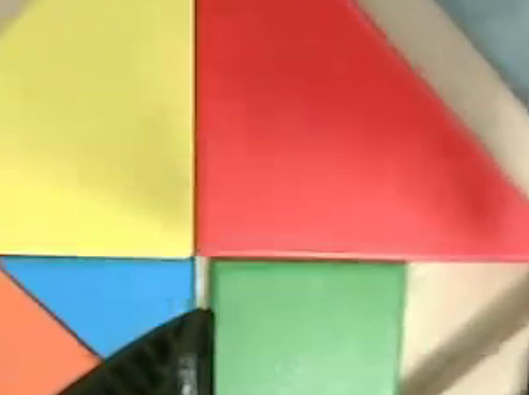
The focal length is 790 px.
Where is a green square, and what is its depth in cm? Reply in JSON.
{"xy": [308, 346], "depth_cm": 14.4}
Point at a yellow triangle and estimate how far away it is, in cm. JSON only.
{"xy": [64, 123], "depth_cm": 13.4}
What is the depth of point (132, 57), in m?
0.131
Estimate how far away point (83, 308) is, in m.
0.143
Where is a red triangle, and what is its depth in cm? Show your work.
Position in the image: (327, 116)
Opposite edges: (196, 214), (391, 44)
Size in the image = sqrt((391 - 196)**2 + (214 - 44)**2) = 259 px
Real size ~ 4.4 cm
Distance from the camera = focal length * real size / size in the image = 790 * 4.4 / 259 = 13.4 cm
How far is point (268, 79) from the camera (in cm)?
13.2
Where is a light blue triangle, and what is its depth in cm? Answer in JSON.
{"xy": [104, 294], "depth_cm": 14.2}
